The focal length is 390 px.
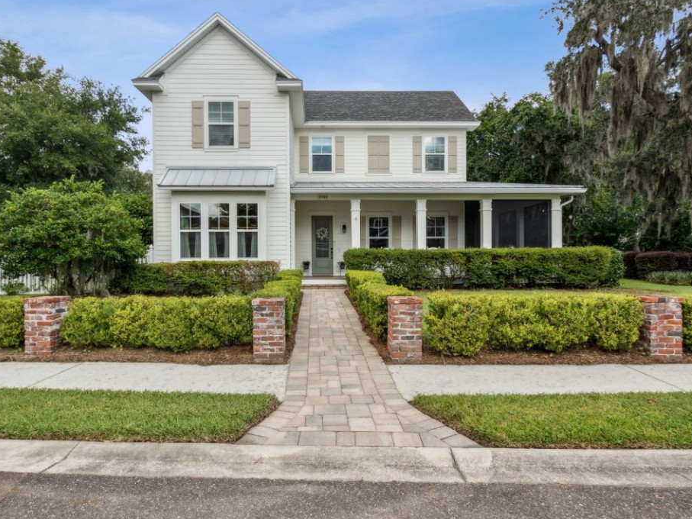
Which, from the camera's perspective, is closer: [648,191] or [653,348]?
[653,348]

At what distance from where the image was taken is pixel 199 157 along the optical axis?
1197 centimetres

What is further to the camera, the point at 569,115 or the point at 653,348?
the point at 569,115

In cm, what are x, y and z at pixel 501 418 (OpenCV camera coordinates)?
(133, 137, 342)

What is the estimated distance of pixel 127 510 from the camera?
226 cm

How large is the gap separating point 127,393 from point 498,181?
21.2m

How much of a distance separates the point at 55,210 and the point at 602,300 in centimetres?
1006

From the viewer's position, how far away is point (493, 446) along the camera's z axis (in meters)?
3.06

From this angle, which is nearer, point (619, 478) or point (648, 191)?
point (619, 478)

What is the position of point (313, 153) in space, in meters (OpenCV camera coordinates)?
(-1.35, -4.22, 15.63)

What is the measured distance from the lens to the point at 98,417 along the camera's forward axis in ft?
10.8

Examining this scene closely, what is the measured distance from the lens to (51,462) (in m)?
2.71

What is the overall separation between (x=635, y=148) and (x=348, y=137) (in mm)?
10820

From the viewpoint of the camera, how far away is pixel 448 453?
2964 millimetres

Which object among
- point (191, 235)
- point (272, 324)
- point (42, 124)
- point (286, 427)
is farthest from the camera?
point (42, 124)

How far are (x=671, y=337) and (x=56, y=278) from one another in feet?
38.2

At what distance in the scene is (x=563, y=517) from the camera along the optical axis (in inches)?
91.4

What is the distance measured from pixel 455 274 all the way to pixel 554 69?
980 centimetres

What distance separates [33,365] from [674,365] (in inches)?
328

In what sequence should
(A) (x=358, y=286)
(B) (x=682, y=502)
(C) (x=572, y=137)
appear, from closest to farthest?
1. (B) (x=682, y=502)
2. (A) (x=358, y=286)
3. (C) (x=572, y=137)

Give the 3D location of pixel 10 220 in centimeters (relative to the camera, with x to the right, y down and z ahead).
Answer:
(-691, -79, 767)

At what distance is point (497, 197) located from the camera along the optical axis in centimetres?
1401

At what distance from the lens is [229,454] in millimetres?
2868
